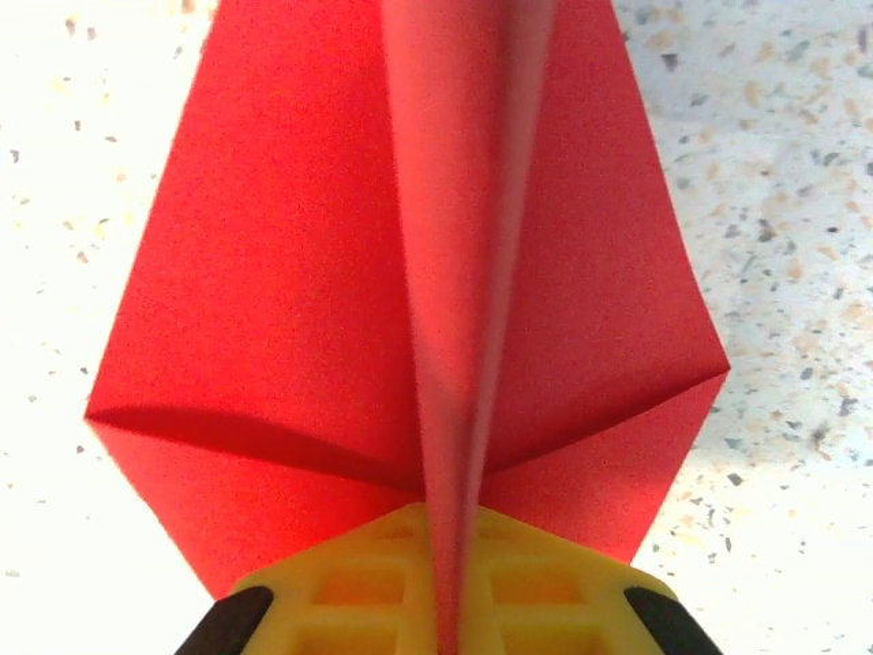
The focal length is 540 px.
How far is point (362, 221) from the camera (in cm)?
8.4
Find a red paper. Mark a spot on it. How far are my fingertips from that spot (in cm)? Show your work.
Where the fingertips would meet: at (446, 531), depth ~ 9.3 cm
Red paper: at (287, 324), depth ~ 8.5 cm
Ahead = object depth - fingertip depth = 8.5 - 9.3 = -0.8 cm
Right of the fingertips ~ -2.5 cm
Down from the fingertips ~ -3.6 cm
Straight-line distance = sqrt(ahead**2 + right**2 + down**2) = sqrt((-0.8)**2 + (-2.5)**2 + (-3.6)**2) = 4.5 cm
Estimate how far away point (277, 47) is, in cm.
7.6
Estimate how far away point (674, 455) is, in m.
0.093
